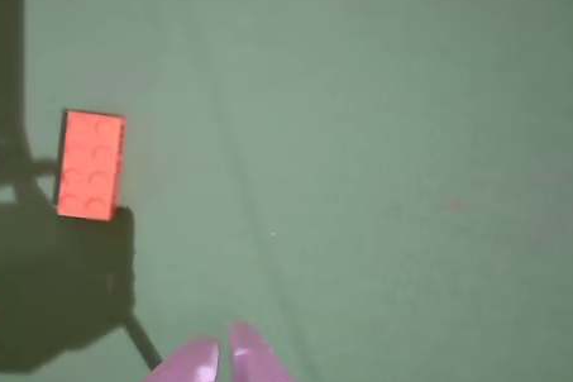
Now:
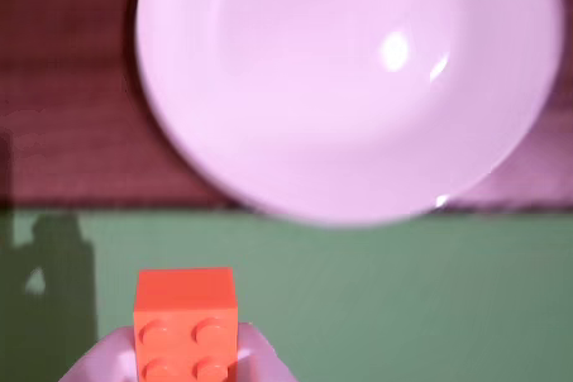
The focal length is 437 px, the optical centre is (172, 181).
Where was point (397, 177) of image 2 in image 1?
out of view
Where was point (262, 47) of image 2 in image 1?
out of view
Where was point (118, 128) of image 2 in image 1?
out of view
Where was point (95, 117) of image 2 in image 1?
out of view
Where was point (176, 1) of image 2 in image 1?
out of view
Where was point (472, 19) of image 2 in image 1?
out of view
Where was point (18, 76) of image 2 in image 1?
out of view
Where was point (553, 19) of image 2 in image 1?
out of view
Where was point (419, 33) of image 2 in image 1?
out of view
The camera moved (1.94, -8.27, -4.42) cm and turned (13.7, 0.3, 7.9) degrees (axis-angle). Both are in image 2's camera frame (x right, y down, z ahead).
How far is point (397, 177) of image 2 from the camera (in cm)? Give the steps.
Same point in image 1: out of view, so can't triangulate
Depth by eye ≈ 19.1 cm
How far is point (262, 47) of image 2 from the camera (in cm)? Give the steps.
Same point in image 1: out of view, so can't triangulate
Depth by eye ≈ 21.9 cm
